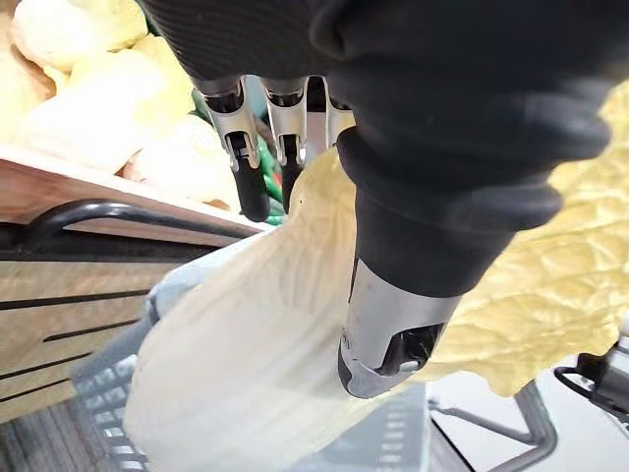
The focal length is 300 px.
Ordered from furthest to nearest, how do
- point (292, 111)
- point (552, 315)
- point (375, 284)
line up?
1. point (292, 111)
2. point (552, 315)
3. point (375, 284)

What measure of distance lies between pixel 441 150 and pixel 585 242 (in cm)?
7.5

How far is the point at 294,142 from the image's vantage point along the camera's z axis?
160mm

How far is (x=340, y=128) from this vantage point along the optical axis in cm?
13.1

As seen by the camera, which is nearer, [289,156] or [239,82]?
[239,82]

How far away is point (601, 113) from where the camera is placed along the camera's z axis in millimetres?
89

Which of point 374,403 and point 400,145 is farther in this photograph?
point 374,403

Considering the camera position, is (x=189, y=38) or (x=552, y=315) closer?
(x=189, y=38)

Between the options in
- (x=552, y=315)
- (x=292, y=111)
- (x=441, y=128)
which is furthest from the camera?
(x=292, y=111)

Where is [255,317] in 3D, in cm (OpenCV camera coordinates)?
(-2.9, 3.1, 12.8)

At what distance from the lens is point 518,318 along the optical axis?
0.102m

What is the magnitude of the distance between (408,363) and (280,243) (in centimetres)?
7.1

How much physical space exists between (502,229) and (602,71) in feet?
0.094

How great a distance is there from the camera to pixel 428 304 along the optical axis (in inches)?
2.72

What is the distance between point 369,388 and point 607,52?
97mm

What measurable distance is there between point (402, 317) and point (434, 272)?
0.013 meters

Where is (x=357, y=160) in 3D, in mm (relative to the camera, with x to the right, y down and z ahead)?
(7, -17, 60)

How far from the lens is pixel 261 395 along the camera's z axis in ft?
0.423

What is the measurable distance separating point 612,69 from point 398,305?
54 millimetres

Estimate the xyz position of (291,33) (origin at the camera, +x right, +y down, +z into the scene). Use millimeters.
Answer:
(-7, -45, 64)

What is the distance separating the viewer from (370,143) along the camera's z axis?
5.7 centimetres

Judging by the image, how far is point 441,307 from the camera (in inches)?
2.74

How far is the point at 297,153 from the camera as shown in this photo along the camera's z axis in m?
0.164
